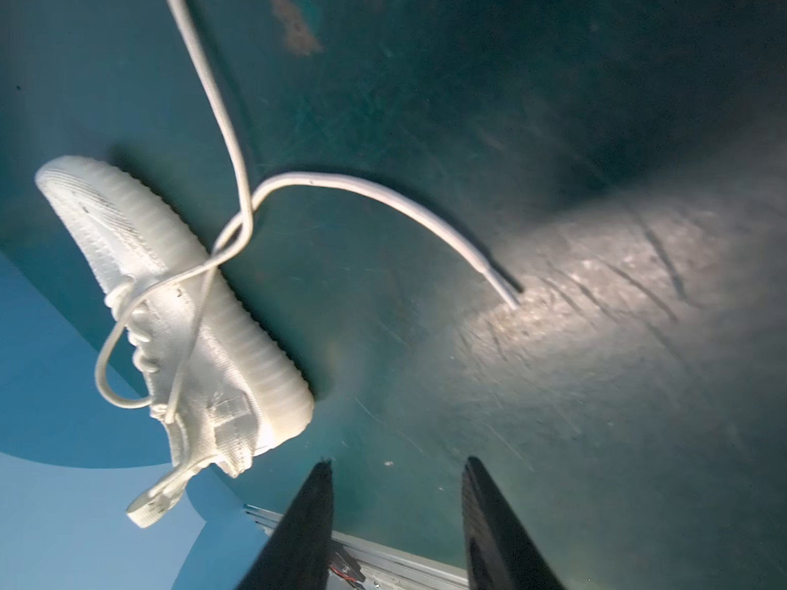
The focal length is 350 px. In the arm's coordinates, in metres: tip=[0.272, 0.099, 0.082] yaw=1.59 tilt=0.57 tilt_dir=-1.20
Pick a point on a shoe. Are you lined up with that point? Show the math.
Shoe: at (244, 407)
Going straight down, the gripper lands at: (479, 311)
Gap right in the image ≈ -0.132 m
Gap up in the image ≈ -0.110 m
Image right, in the arm's axes = (cos(yaw), sin(yaw)) = (cos(1.59), sin(1.59)) = (-0.019, 1.000)
Image up, in the arm's axes = (-sin(yaw), cos(yaw)) = (-1.000, -0.019)
Move = gap right × image right + gap up × image up = -0.132 × (-0.019, 1.000) + (-0.110) × (-1.000, -0.019) = (0.113, -0.130) m
Target = tip + move = (0.272, 0.099) + (0.113, -0.130) = (0.385, -0.031) m
Length of the move = √(0.113² + (-0.130)²) = 0.172 m
Lined up (within 0.02 m)? 0.172 ≥ 0.02, so no
